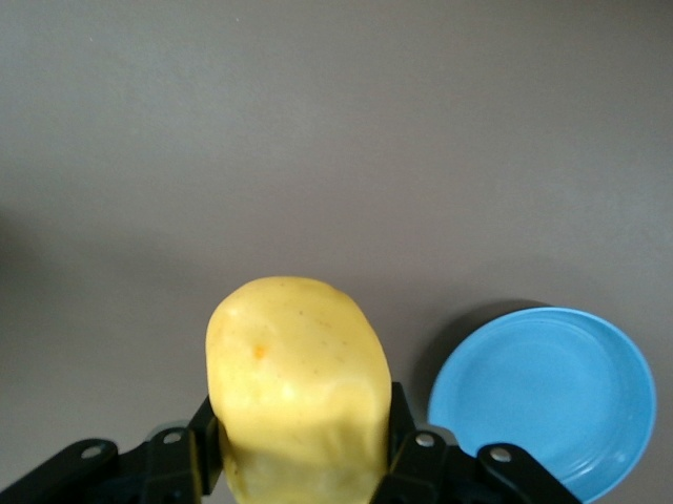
1. What's the distance from my viewpoint to the plate at [546, 394]? No need to be exact.
0.37 m
2. in the picture how much farther away the point at [575, 425] is than the point at [169, 461]
No need to be exact.
0.27 m
3. I'm wondering how far the potato at [297, 387] is from the plate at [546, 394]. No need to be exact.
0.33 m
